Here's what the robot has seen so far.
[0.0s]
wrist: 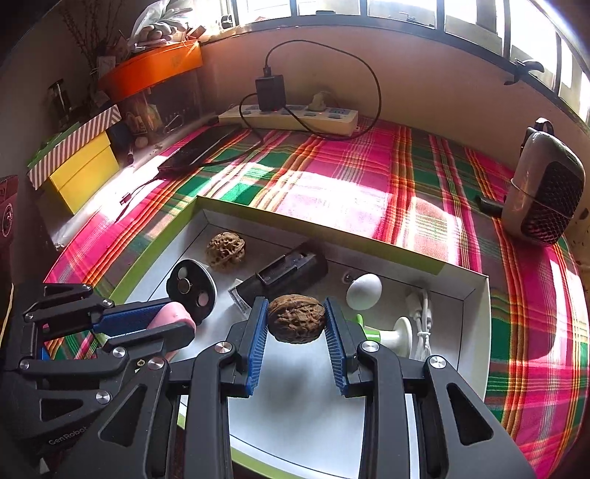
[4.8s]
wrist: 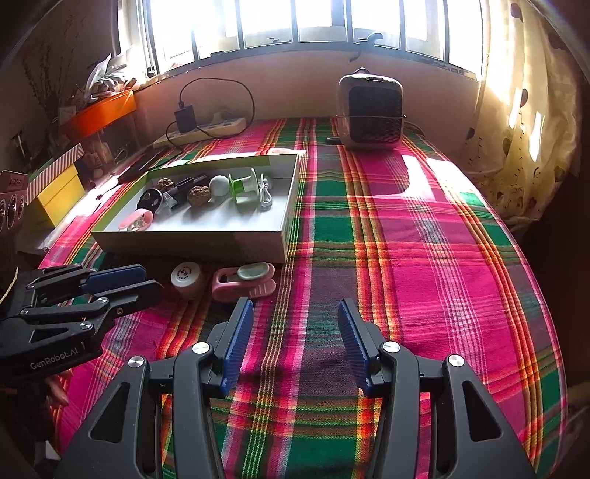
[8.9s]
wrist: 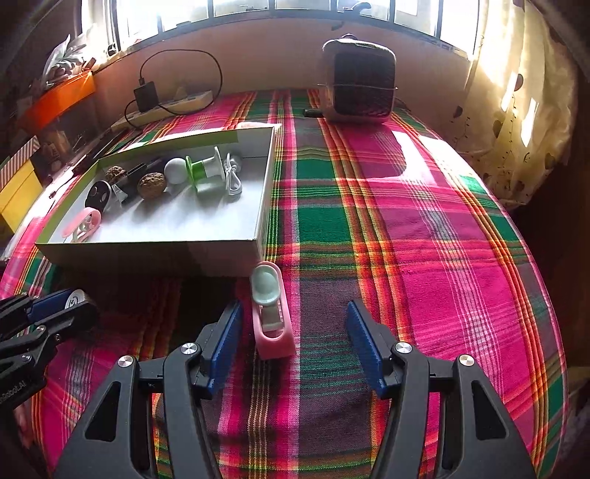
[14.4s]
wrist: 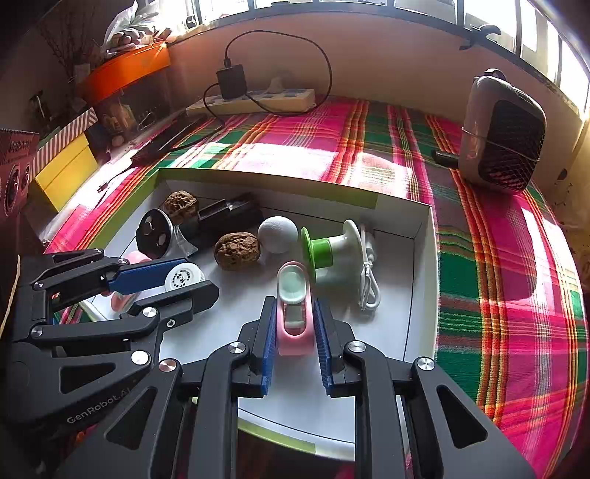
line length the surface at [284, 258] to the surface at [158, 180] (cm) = 16
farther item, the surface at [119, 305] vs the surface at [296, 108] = surface at [296, 108]
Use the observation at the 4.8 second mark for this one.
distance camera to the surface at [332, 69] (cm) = 44
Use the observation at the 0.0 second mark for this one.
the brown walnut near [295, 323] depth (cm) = 10
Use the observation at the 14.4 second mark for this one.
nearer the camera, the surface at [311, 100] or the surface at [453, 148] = surface at [453, 148]
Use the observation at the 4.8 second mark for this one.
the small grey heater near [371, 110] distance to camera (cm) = 30
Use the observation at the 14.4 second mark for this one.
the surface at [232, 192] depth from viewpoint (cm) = 18
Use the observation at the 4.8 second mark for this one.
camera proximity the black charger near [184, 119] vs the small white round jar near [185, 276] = small white round jar
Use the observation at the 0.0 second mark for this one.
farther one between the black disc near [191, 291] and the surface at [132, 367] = black disc near [191, 291]
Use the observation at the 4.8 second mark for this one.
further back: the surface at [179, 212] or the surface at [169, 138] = surface at [169, 138]
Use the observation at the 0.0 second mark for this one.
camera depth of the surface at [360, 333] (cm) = 9
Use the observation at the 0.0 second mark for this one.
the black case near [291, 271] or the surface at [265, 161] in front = black case near [291, 271]
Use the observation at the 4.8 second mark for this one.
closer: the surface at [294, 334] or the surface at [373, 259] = surface at [294, 334]
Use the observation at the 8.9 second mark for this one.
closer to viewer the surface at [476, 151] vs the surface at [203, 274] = surface at [203, 274]
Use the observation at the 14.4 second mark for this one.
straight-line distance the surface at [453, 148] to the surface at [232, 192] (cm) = 31
